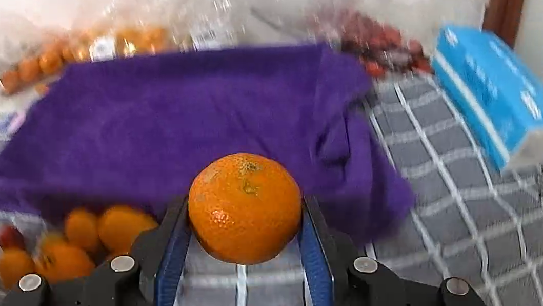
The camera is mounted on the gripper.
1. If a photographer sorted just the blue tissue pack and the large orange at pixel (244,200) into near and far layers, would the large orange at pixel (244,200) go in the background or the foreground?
The foreground
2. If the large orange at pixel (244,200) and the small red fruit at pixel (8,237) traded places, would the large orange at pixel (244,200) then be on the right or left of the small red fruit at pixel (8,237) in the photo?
Left
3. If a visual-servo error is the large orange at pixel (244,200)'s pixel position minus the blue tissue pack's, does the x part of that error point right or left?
Left
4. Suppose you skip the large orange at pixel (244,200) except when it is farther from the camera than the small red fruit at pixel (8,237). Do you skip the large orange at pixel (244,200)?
Yes
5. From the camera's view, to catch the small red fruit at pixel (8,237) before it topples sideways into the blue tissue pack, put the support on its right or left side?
Right
